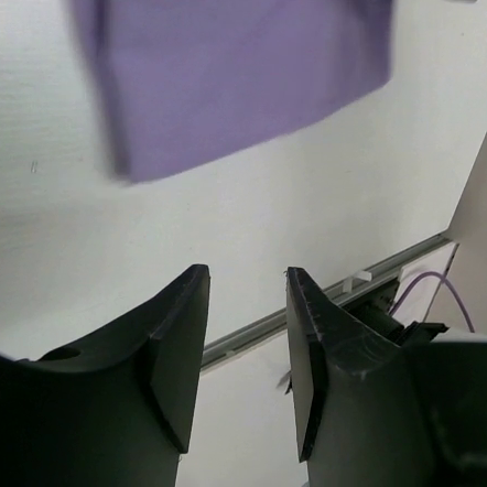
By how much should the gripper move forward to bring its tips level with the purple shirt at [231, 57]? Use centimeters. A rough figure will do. 18
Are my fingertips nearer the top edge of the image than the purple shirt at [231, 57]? no
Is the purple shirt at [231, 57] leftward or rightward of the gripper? left
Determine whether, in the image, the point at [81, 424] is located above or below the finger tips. below
